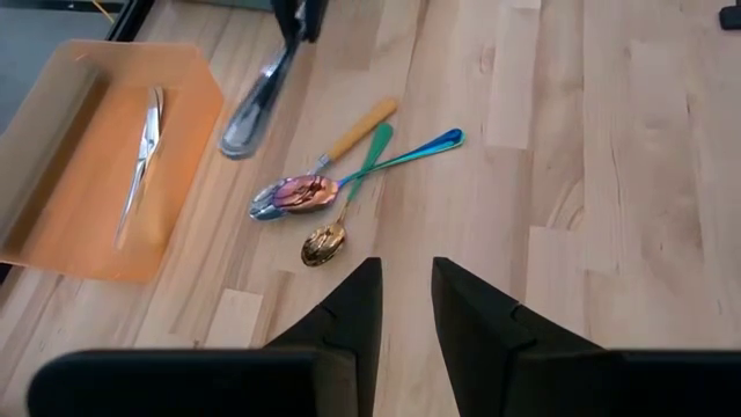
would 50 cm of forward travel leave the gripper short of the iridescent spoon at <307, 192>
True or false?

false

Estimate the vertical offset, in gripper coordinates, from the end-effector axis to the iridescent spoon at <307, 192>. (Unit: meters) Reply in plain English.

In the gripper's frame, the vertical correction needed to align with the iridescent spoon at <307, 192> is 0.050 m down.

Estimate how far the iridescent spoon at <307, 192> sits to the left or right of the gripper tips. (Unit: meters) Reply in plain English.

Taken left-right from the claw, the iridescent spoon at <307, 192> is located 0.075 m to the left.

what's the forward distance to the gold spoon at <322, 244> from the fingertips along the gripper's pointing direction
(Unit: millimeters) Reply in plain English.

The remaining forward travel before the fingers are even with the gold spoon at <322, 244> is 216 mm.

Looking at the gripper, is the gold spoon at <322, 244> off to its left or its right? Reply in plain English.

To line up with the gold spoon at <322, 244>, the gripper must shift left.

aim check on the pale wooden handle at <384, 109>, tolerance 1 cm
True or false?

false

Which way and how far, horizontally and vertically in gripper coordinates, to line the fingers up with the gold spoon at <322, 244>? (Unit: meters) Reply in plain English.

The alignment correction needed for the gold spoon at <322, 244> in the gripper's frame is 0.058 m to the left and 0.090 m down.

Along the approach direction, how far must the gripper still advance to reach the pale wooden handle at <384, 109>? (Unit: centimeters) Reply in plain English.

The approach depth from the fingertips to the pale wooden handle at <384, 109> is about 32.5 cm.

